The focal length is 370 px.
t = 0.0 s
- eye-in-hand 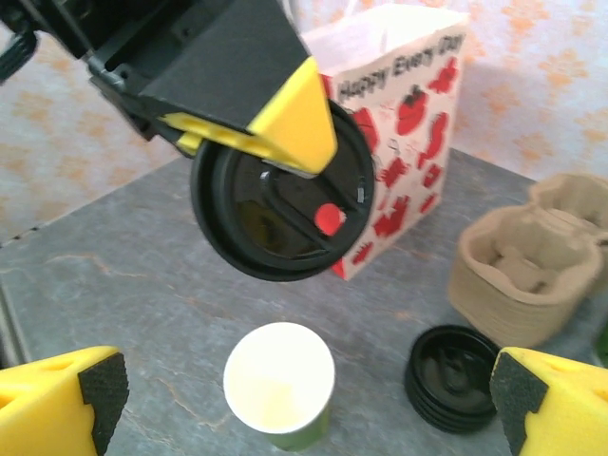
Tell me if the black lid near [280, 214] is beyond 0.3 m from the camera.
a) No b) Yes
a)

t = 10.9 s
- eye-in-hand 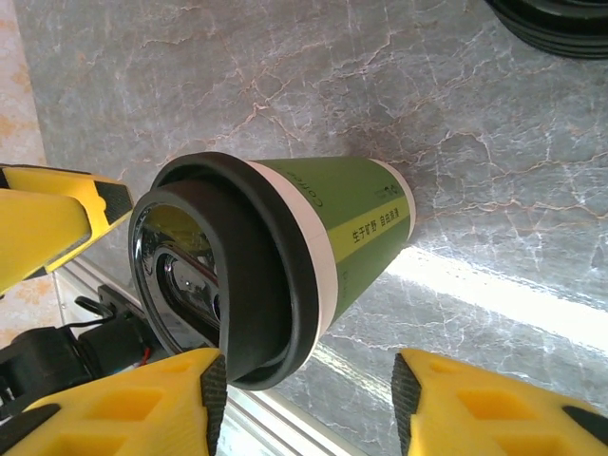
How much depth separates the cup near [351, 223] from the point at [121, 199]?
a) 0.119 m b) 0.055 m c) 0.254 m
b)

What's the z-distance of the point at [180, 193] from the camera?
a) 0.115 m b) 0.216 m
a)

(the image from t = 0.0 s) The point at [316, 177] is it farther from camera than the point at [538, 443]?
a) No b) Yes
b)

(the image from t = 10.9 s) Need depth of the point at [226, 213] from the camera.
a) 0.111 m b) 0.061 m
a)

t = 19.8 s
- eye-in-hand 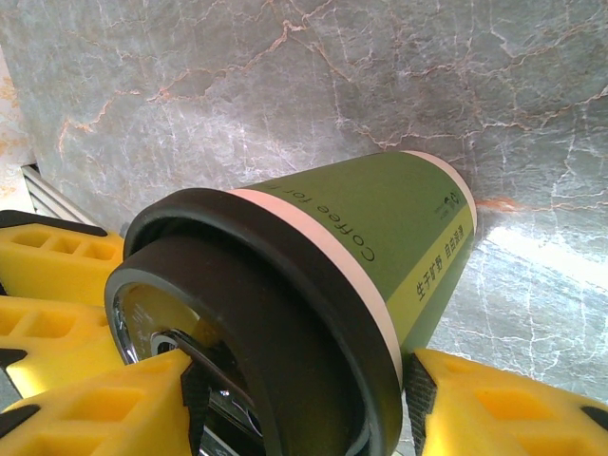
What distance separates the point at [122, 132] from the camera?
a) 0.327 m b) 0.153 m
a)

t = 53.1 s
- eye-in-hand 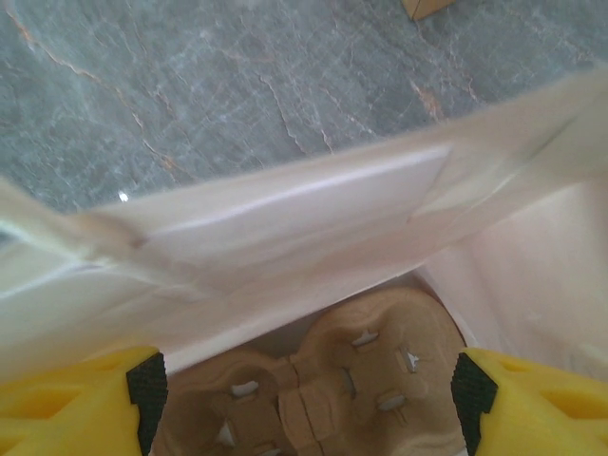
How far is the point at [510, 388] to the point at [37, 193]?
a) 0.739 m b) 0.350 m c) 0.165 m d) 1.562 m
b)

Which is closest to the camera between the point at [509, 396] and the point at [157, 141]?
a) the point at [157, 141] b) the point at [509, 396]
b)

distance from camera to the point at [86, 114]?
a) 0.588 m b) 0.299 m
b)

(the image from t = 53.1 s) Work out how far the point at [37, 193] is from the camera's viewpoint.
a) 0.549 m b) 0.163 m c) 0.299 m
c)

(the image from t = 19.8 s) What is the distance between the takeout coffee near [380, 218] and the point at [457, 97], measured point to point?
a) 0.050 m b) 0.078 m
b)

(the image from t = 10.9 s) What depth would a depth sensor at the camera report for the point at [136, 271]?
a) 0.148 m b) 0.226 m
a)

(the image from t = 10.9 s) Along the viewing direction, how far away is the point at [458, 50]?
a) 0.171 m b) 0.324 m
a)

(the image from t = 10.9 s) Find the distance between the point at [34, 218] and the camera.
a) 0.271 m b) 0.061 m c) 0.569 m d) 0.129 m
d)

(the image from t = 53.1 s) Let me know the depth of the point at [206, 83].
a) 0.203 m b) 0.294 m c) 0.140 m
b)

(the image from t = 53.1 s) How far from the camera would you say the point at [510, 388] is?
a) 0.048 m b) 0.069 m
b)

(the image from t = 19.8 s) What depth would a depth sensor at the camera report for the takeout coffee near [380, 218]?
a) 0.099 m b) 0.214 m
a)

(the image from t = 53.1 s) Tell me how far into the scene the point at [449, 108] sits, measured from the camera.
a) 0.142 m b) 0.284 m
b)

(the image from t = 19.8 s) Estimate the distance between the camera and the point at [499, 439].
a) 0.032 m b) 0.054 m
b)

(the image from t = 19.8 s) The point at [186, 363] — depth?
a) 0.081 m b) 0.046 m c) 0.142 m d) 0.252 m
a)

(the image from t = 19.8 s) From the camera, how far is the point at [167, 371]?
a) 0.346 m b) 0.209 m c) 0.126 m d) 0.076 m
d)

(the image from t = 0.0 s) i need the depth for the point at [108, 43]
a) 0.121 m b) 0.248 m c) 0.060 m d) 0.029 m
a)

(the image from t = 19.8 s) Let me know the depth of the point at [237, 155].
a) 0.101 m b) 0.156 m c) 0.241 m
c)

